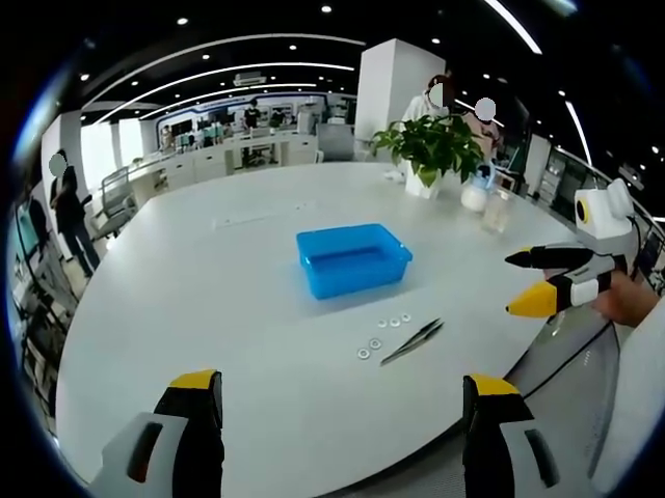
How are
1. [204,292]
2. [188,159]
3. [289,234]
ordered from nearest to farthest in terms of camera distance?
[204,292] < [289,234] < [188,159]

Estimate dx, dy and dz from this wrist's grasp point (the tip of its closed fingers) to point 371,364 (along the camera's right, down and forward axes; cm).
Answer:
(3.1, 6.3, 13.7)

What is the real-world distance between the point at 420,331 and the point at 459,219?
1.623 feet

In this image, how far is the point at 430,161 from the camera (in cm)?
60.6

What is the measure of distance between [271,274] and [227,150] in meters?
2.534

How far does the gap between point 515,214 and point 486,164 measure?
15.57 inches

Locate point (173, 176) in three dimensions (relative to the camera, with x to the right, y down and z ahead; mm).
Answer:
(-1998, -1061, 1804)

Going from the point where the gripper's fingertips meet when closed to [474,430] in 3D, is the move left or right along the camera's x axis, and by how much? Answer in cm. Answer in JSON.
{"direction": "right", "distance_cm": 4.5}

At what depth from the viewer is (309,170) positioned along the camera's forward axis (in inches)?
37.27

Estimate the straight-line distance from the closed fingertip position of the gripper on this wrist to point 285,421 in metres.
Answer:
0.147

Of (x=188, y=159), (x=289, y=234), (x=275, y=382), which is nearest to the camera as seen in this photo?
(x=275, y=382)

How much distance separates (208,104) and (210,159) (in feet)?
10.005

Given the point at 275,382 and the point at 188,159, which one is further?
the point at 188,159

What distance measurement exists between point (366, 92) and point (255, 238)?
327.3cm

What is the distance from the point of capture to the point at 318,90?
392.8 centimetres

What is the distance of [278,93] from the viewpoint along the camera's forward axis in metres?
3.689

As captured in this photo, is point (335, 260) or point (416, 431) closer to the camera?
point (416, 431)

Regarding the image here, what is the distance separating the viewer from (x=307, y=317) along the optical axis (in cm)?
30.6

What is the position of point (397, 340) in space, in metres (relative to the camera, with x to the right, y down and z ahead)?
(0.073, 0.101, 0.282)

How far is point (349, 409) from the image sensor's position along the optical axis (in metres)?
0.206

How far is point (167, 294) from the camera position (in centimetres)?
30.9

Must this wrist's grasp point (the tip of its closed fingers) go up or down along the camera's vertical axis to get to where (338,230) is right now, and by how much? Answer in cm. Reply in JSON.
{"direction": "up", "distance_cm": 12.5}

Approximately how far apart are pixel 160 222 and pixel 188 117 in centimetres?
489.2

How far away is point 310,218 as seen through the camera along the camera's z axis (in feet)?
1.802

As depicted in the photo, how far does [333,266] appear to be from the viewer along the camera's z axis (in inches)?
15.57

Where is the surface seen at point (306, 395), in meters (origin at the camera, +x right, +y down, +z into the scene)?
(-0.043, 0.146, 0.215)
